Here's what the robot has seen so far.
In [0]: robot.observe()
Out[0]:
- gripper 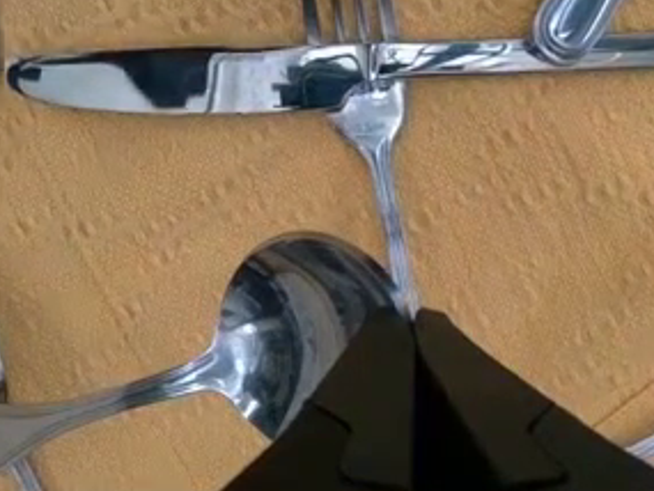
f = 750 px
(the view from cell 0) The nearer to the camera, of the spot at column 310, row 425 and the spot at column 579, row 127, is the spot at column 310, row 425.
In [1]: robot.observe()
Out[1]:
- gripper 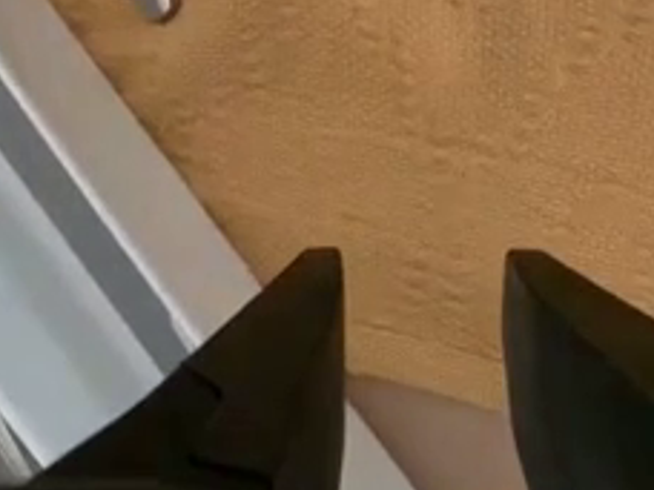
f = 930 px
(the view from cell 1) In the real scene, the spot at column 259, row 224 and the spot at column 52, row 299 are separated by 6 cm, point to point.
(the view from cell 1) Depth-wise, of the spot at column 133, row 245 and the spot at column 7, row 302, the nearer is the spot at column 133, row 245.
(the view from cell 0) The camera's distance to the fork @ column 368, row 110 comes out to 23 cm.
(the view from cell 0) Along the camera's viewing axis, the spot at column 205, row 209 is 23 cm out.
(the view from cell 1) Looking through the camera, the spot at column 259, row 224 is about 23 cm away.
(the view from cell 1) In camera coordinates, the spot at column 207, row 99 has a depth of 23 cm.
